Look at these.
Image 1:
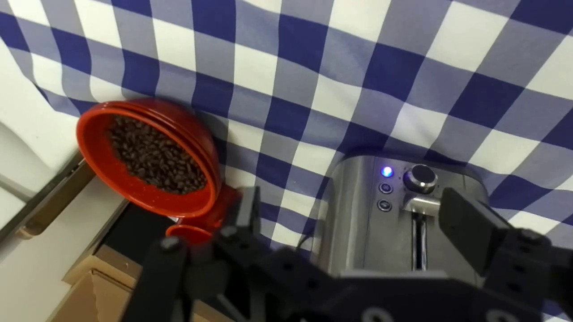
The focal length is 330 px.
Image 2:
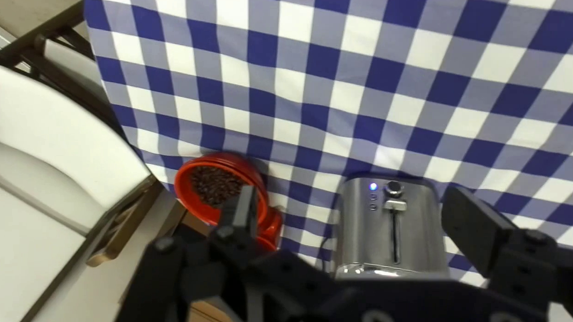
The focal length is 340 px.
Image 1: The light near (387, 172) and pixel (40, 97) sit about 81.6 cm from each other.
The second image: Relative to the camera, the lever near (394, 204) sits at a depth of 47.8 cm.
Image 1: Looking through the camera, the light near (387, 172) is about 29.8 cm away.
